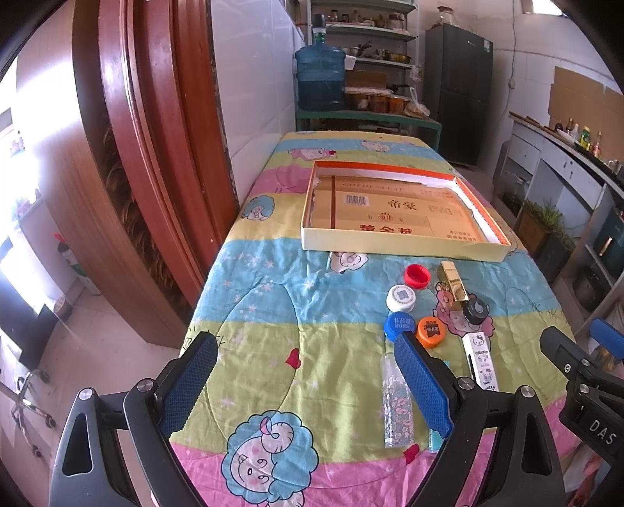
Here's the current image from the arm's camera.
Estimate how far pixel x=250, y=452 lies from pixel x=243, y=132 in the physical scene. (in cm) 47.8 cm.
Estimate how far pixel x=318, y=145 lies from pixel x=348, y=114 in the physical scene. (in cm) 65.2 cm.
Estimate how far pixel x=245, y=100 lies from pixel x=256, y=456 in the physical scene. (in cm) 53.4 cm.
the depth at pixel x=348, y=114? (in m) 1.057 m.
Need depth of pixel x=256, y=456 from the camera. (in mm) 138 mm.
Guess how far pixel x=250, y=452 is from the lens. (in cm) 14.0 cm.
